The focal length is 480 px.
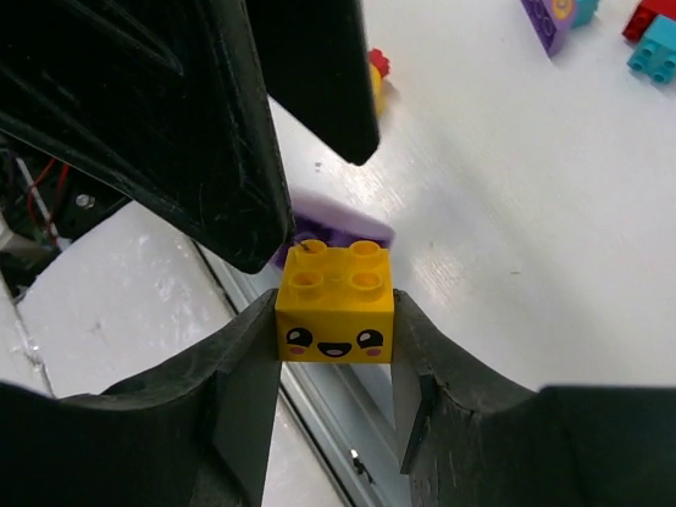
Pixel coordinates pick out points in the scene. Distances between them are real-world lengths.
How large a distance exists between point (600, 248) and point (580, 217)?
2.4cm

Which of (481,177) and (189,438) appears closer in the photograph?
(189,438)

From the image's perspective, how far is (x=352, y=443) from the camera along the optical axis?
1.060 feet

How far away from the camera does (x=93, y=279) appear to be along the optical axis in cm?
37.3

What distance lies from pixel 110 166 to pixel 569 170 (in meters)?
0.31

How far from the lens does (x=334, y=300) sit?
12.8 cm

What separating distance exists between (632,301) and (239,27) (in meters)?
0.31

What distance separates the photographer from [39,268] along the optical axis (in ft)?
1.29

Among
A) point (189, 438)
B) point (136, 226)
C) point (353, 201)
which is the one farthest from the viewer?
point (136, 226)

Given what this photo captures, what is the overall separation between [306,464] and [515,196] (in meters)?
0.23

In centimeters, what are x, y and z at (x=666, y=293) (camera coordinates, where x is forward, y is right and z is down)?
(29.2, 20.7, 2.5)

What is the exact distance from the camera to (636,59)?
31.6cm

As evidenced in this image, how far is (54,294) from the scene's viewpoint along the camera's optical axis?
1.246ft

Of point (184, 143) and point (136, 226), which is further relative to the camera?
point (136, 226)

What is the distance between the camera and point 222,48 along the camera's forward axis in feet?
0.24

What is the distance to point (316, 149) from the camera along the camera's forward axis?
1.194 ft

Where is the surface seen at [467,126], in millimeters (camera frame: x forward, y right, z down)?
(342, 95, -93)

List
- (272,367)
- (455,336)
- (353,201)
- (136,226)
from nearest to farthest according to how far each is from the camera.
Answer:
1. (272,367)
2. (455,336)
3. (353,201)
4. (136,226)

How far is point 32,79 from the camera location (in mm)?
80

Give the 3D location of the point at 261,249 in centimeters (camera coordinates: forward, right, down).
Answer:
(9.0, -1.4, -0.1)

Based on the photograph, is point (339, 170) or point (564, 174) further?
point (339, 170)

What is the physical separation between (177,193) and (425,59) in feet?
1.06
